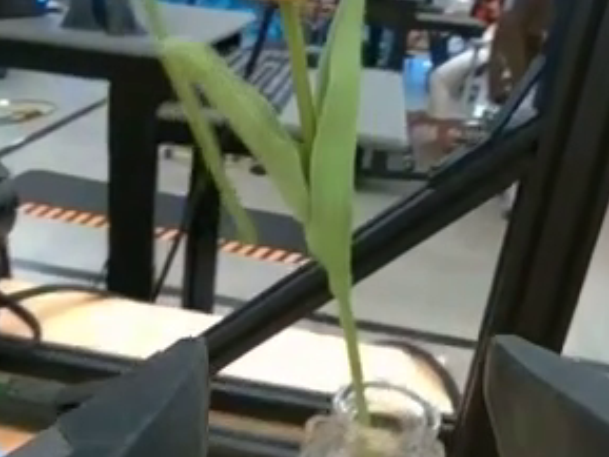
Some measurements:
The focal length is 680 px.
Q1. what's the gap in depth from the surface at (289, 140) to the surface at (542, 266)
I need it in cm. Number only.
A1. 12.8

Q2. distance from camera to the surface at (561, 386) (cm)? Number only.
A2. 8.4

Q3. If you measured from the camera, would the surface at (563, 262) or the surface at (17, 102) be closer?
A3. surface at (563, 262)

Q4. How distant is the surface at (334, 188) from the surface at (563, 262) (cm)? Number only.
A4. 17.4

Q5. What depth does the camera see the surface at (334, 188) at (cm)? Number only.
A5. 21.8

